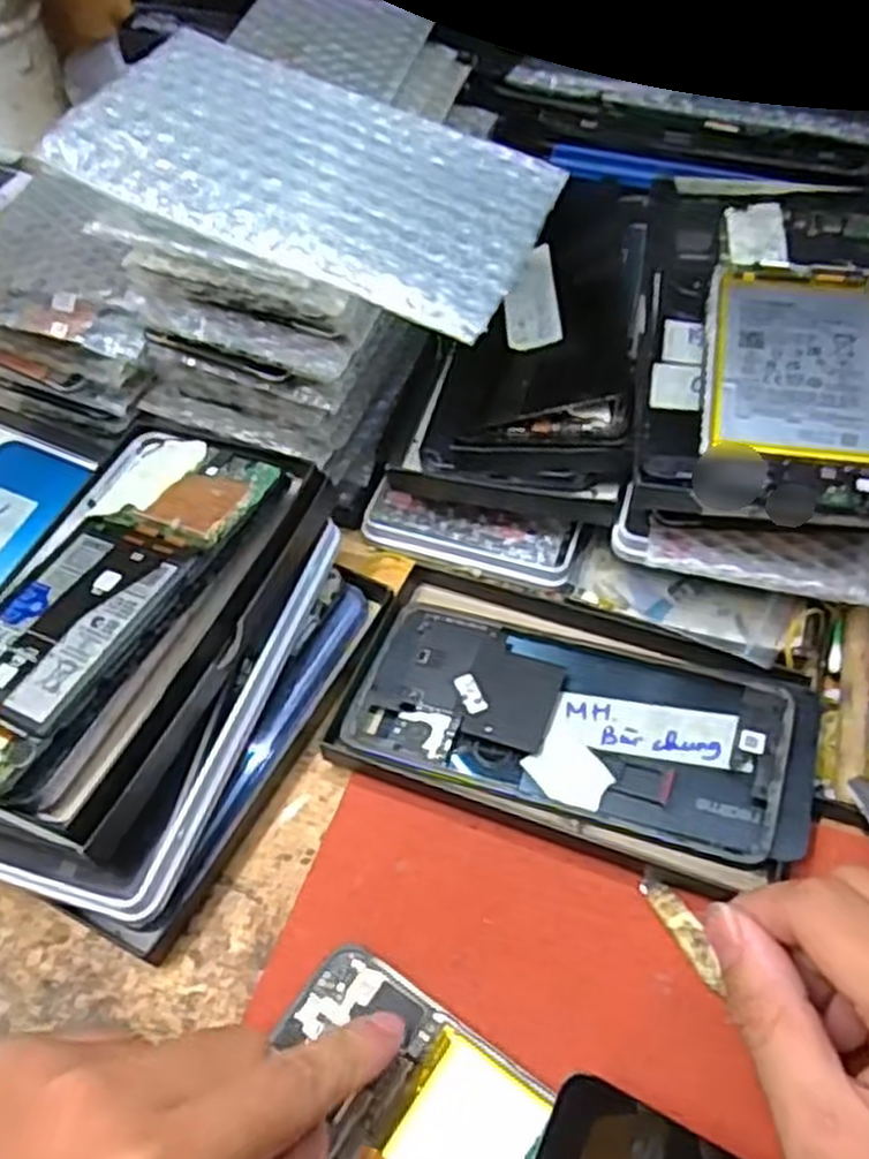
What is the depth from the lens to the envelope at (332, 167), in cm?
33.0
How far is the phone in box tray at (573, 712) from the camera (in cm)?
35.4
